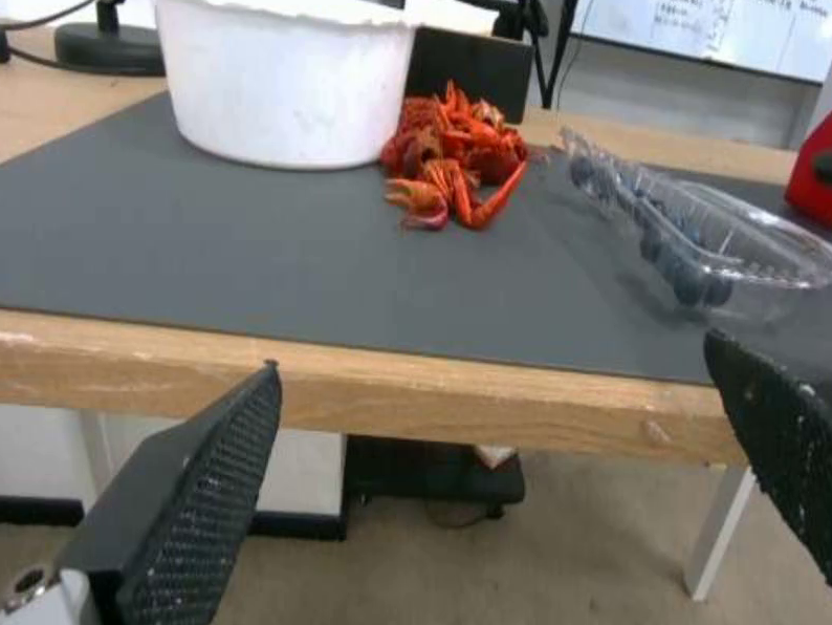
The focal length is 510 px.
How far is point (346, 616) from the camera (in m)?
1.034
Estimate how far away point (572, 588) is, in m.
1.156
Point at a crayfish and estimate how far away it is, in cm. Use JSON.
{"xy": [424, 159], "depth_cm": 40.2}
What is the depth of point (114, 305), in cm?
23.0
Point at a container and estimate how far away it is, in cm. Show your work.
Pixel: (281, 81)
Edges: (164, 58), (401, 98)
Span in pixels = √((401 − 164)² + (98 − 58)²) = 240 px
True span ≈ 18.6 cm
Distance = focal length × true span ÷ span in pixels = 510 × 18.6 ÷ 240 = 39.5 cm
